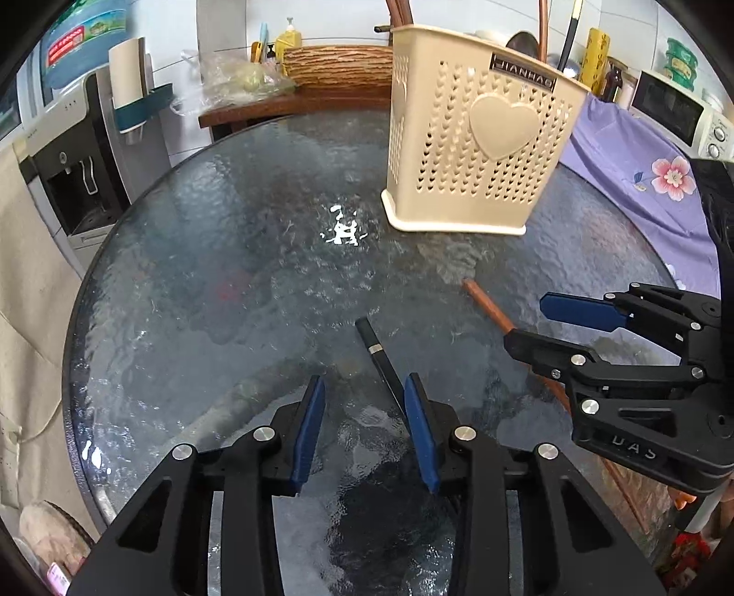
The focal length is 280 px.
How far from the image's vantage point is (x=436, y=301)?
17.8 centimetres

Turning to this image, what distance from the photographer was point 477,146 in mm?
159

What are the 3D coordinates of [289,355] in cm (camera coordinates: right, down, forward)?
(-4.2, 2.6, 14.9)

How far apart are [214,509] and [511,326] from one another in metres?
0.200

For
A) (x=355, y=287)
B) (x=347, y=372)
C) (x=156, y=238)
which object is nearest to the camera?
(x=347, y=372)

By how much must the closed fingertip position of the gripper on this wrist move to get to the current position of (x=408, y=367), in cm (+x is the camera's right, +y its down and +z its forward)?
(2.3, -0.3, 1.9)

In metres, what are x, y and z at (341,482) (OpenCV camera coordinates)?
(-0.012, 0.080, 0.112)

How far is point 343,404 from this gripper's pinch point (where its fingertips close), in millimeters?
18

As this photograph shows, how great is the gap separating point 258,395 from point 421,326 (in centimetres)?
10.1

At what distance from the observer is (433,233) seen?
220 millimetres

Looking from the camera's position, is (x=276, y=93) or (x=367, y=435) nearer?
(x=367, y=435)

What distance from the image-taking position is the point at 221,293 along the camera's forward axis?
17.2 cm

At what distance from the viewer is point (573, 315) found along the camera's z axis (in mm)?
136

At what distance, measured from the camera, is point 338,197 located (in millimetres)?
245

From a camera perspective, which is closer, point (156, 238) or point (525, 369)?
point (525, 369)

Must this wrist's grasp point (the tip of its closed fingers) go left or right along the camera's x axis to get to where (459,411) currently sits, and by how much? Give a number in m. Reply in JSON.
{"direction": "right", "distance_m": 0.049}

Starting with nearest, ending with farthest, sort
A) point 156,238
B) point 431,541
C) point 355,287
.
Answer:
point 431,541 < point 355,287 < point 156,238

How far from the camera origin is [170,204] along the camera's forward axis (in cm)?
24.1

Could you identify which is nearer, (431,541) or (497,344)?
(431,541)

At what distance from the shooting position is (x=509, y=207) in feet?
0.677

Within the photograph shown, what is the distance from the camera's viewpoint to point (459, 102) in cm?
13.1

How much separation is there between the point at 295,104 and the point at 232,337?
64.9 centimetres

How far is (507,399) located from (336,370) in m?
0.098

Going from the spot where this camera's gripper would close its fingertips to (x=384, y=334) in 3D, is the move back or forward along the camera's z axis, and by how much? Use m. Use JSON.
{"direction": "forward", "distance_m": 0.030}

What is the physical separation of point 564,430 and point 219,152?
48.7 cm

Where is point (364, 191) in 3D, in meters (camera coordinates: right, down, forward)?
(-0.003, -0.112, 0.254)

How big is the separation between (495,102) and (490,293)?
132 millimetres
